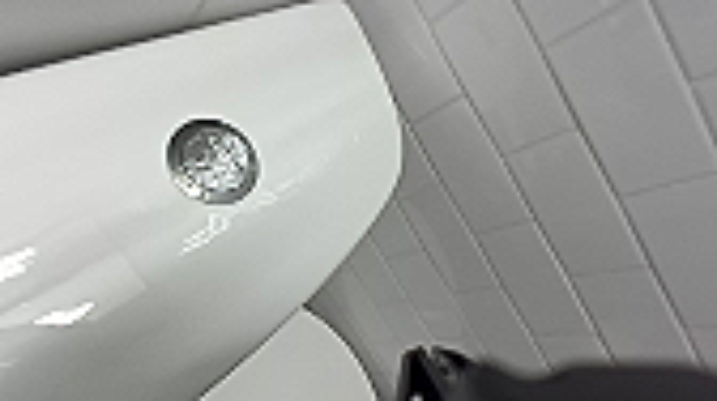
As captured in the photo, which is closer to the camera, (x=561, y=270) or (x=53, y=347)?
(x=53, y=347)

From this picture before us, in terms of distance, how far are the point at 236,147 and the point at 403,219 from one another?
30.6 centimetres

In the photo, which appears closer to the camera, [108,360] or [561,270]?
[108,360]

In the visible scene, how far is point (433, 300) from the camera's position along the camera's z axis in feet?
1.83

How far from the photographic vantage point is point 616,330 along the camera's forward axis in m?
0.41

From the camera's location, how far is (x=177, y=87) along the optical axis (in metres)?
0.24

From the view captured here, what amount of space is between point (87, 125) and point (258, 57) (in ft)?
0.44

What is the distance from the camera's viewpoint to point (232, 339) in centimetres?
22.0

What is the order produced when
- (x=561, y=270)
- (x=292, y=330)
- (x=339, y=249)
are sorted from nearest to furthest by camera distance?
(x=339, y=249) → (x=561, y=270) → (x=292, y=330)

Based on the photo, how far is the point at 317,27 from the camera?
347 mm

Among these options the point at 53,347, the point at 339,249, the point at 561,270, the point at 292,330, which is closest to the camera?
the point at 53,347

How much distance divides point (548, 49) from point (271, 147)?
0.838 feet

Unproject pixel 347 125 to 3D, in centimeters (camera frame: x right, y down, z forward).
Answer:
(-0.5, -7.4, 33.3)

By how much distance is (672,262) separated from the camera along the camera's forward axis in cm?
34.7

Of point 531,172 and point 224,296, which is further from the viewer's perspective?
point 531,172

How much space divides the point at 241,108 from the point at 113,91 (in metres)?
0.08

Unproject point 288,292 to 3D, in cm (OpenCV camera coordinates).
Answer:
(-4.3, 5.3, 25.0)

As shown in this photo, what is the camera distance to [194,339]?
206 mm

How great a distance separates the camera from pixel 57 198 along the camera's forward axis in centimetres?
18.5

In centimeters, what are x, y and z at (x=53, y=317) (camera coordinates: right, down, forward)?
(-13.5, 4.8, 17.0)

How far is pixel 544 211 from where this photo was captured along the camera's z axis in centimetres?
39.8

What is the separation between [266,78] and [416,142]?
0.21 m

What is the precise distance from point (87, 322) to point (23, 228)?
2.03 inches
